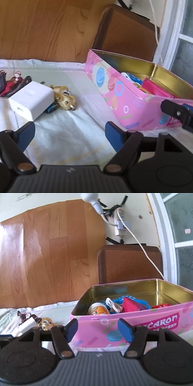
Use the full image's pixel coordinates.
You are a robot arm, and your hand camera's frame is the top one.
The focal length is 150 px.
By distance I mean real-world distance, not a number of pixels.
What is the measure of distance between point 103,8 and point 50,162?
19.81 inches

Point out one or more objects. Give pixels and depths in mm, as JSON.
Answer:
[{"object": "white charger", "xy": [31, 101], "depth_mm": 190}]

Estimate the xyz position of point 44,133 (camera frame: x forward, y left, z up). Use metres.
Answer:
(0.183, 0.067, -0.049)

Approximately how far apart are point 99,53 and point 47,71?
0.193 metres

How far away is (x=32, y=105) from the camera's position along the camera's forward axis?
0.606 feet

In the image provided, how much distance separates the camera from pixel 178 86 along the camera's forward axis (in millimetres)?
472

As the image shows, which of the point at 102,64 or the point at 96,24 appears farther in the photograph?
the point at 96,24

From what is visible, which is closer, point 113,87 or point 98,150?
point 98,150

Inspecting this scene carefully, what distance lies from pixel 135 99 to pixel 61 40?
0.340 metres

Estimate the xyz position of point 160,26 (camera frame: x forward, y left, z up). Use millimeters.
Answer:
(666, -353, 353)

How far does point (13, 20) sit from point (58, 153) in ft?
1.255

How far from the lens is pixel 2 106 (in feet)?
0.645

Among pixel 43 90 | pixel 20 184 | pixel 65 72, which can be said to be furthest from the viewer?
pixel 65 72

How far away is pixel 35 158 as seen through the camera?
0.472ft

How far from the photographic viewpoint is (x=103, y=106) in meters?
0.296

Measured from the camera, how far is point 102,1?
0.441 m

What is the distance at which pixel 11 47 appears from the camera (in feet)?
1.248

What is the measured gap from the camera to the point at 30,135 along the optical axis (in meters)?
0.117
